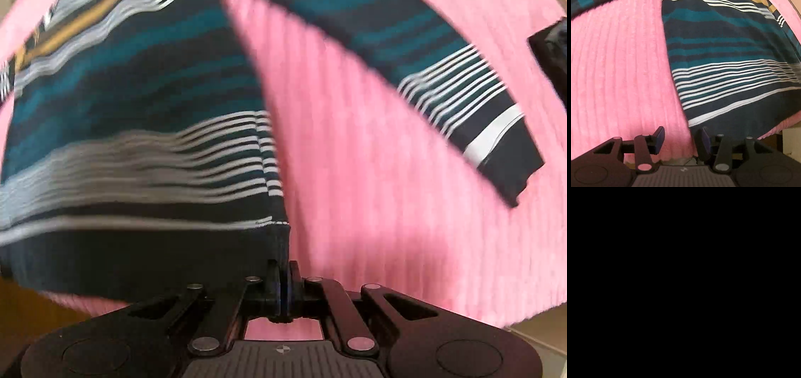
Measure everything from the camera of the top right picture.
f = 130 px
Operator: the striped sweater at 730,58 further than 0.2 m from cam
Robot: yes
Operator: What distance separates the striped sweater at 730,58 from the pink ribbed blanket at 606,76, in m? Number only.
Robot: 0.22
Operator: Guess how far the spot at pixel 575,118 is from the lens. Give it in m. Number only.
Robot: 0.15
Operator: What is the Euclidean distance between the spot at pixel 675,30 and the spot at pixel 592,104, in m? Number only.
Robot: 0.19
Operator: Determine the distance from the spot at pixel 682,92 to the spot at pixel 739,48. Give it in m. Number only.
Robot: 0.16
Operator: The spot at pixel 675,30 is how far from the camera, in m? Number only.
Robot: 0.23
Operator: In this picture, how far from the camera is the pink ribbed blanket at 606,76, in m? Number only.
Robot: 0.18
